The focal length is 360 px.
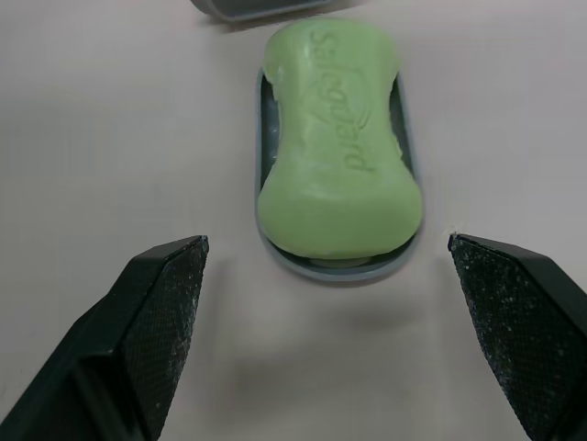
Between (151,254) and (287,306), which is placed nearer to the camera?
(151,254)

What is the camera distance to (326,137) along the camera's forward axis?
4.04 inches

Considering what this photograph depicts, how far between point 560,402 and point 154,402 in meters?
0.072

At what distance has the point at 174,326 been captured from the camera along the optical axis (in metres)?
0.077

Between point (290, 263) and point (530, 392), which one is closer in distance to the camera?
point (530, 392)

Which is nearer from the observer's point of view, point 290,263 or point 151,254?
point 151,254

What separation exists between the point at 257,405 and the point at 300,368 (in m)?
0.016

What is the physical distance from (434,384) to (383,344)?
0.056 ft

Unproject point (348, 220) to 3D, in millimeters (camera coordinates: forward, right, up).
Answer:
(99, 15, 0)

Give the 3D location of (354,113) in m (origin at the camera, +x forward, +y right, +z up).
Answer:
(0.106, 0.018, 0.032)

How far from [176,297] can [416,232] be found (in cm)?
8.2

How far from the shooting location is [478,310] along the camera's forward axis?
87 millimetres

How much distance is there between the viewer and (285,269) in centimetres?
12.0

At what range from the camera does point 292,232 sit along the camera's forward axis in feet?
0.332

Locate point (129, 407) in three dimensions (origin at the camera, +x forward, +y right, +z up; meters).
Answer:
(0.060, -0.028, -0.032)

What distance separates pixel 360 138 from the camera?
0.104m

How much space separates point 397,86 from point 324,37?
4.5cm

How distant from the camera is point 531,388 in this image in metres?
0.068

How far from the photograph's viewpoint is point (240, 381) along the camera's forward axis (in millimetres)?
103

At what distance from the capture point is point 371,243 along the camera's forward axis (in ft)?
0.333

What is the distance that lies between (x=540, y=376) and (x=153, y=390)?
72 mm
